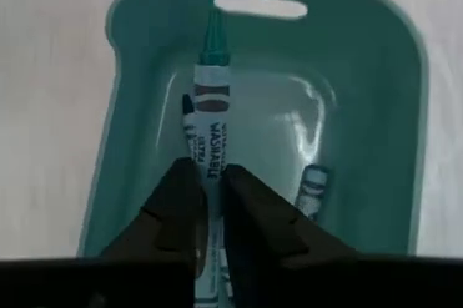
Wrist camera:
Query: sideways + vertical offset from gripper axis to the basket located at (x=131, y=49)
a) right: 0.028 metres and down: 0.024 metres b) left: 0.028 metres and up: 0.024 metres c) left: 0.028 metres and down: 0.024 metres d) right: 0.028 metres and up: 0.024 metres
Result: b
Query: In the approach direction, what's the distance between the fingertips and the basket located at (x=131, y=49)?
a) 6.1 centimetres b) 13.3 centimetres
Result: a
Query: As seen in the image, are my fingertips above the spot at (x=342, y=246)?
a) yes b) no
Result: a
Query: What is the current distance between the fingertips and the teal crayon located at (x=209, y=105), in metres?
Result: 0.024 metres
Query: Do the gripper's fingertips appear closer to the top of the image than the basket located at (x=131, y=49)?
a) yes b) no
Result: b
